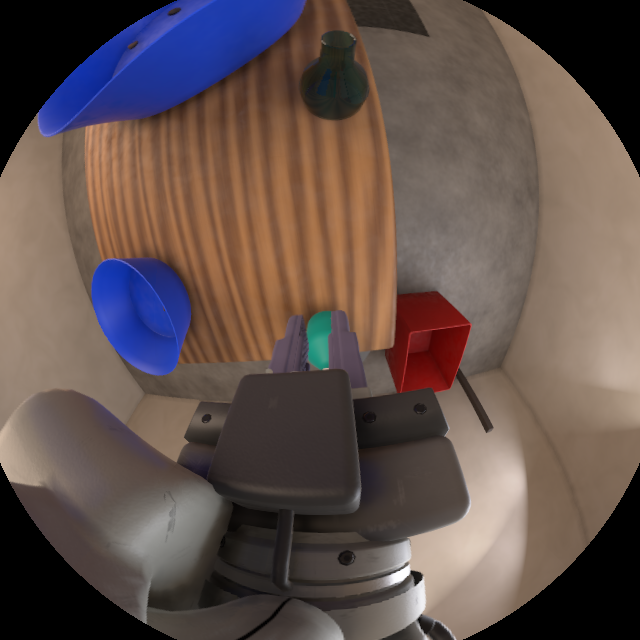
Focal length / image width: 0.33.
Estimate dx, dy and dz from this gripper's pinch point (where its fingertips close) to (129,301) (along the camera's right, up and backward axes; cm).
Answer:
(-60.3, 6.5, -31.7)

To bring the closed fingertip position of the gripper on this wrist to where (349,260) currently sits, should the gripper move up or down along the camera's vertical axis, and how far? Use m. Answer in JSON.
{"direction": "up", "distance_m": 0.135}

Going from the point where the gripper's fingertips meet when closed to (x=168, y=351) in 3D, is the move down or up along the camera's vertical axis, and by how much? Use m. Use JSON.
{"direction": "down", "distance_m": 0.086}

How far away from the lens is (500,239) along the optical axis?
1.098 m

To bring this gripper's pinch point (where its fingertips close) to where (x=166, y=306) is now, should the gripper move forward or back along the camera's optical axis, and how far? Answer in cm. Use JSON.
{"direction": "forward", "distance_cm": 19.6}

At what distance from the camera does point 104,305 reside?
383mm

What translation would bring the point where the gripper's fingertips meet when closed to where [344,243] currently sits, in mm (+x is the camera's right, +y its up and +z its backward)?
(52, 167, -264)

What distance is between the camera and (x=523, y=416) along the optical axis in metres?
1.178

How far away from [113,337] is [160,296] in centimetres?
32.8

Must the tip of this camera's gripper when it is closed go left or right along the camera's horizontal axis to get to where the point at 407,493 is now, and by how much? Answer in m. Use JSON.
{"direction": "right", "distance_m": 0.023}

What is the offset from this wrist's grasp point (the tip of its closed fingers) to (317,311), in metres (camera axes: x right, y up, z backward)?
(-0.006, 0.027, -0.348)

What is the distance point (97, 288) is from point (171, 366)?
1.042 ft

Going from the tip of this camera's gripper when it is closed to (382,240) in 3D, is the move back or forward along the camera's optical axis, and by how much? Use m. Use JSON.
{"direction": "forward", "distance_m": 0.257}

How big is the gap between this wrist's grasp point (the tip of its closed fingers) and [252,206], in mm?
358

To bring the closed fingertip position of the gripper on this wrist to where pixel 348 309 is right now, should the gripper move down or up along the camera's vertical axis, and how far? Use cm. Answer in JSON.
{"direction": "up", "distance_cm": 3.2}

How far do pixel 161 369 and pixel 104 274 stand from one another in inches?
12.24

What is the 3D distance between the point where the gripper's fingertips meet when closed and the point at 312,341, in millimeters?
268

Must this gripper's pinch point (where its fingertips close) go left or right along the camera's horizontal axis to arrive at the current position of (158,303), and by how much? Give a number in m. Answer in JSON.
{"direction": "left", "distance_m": 0.472}

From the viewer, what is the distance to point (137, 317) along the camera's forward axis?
0.506 meters

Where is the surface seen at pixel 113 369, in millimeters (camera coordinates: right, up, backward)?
(-2566, -615, -1675)
